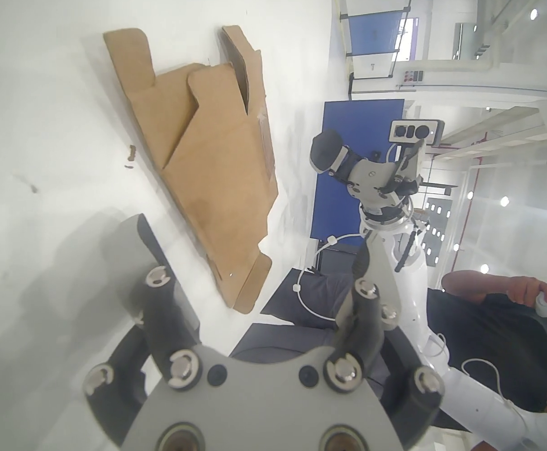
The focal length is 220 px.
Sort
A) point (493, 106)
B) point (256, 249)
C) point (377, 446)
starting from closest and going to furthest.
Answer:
point (377, 446) → point (256, 249) → point (493, 106)

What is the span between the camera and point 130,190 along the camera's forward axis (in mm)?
105

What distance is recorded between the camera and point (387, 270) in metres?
0.100

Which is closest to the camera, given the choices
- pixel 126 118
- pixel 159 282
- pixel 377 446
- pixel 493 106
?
pixel 377 446

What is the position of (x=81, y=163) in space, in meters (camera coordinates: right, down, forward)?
(-0.079, -0.026, 0.083)

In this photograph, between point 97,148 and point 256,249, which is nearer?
point 97,148

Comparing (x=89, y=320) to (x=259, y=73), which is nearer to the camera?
(x=89, y=320)

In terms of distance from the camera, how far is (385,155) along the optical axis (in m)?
0.573

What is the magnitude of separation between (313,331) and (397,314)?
811 mm

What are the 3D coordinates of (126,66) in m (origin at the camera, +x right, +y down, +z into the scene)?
(-0.064, -0.069, 0.087)

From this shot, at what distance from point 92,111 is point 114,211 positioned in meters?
0.043

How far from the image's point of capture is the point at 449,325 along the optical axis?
652 millimetres

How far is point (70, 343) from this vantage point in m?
0.086

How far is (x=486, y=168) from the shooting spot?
5527 millimetres

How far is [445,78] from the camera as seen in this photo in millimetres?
4219

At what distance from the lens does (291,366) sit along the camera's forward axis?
6.2 cm

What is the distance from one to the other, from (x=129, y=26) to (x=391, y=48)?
17.896ft

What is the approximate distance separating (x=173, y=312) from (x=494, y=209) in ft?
24.359

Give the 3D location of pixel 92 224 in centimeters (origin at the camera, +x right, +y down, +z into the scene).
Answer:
(-8.0, -0.1, 9.0)

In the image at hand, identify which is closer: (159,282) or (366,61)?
(159,282)

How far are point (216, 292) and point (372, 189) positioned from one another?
0.790 ft

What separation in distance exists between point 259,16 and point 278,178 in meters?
0.174

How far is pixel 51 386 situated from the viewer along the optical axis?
0.080m
